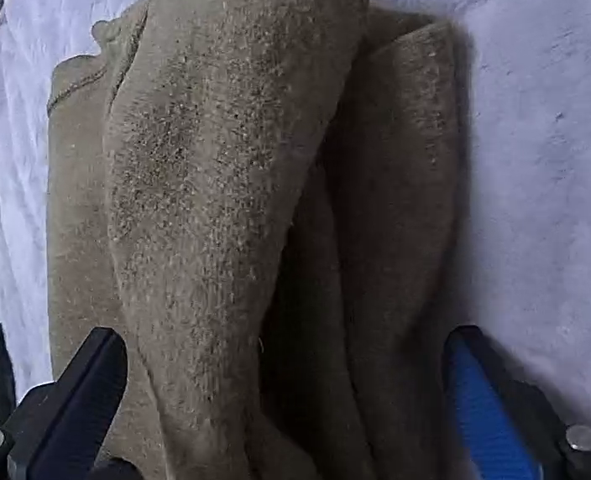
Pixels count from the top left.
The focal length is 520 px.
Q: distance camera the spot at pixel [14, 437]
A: ~7.6 cm
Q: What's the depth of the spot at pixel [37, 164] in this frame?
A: ~47.4 cm
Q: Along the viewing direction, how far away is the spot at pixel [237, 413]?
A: ~11.1 cm
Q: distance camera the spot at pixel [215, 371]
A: ~10.8 cm
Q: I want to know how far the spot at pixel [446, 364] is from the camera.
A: ~11.4 cm
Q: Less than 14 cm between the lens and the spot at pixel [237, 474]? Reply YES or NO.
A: YES
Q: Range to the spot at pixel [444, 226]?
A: ~11.7 cm
